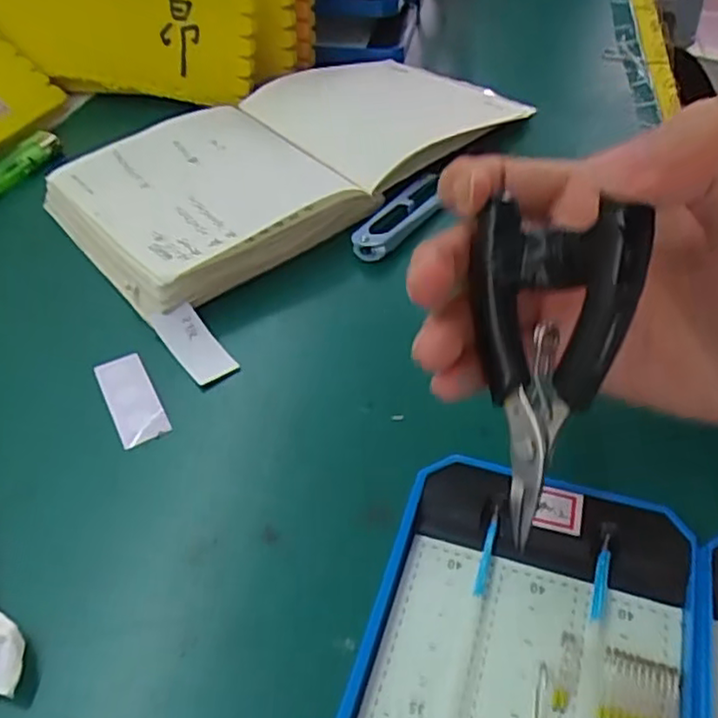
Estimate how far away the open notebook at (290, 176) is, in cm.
36.4
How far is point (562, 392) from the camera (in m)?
0.178
